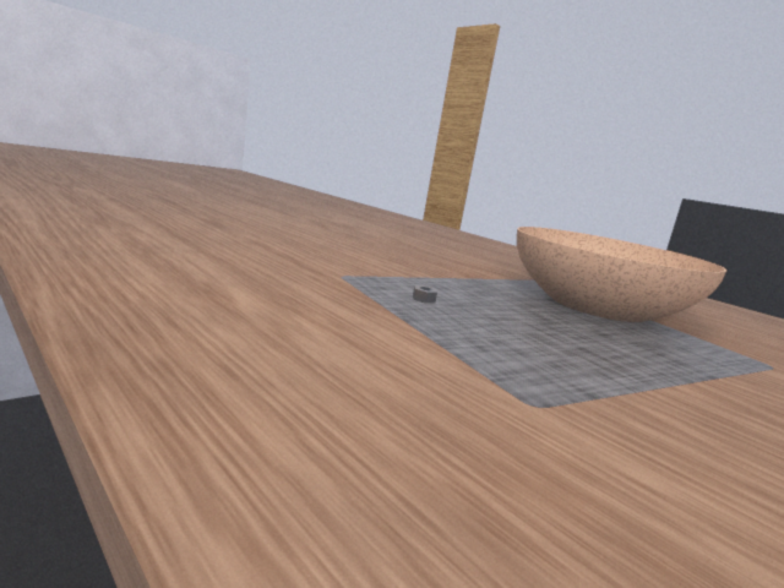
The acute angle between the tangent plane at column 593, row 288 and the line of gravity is 37 deg.
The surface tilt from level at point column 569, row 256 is 80 deg.
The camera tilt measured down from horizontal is 15 deg.
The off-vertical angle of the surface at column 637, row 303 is 42 deg.
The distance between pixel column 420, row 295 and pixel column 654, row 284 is 19.7 cm.
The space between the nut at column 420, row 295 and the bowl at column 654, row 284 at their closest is 10.8 cm.
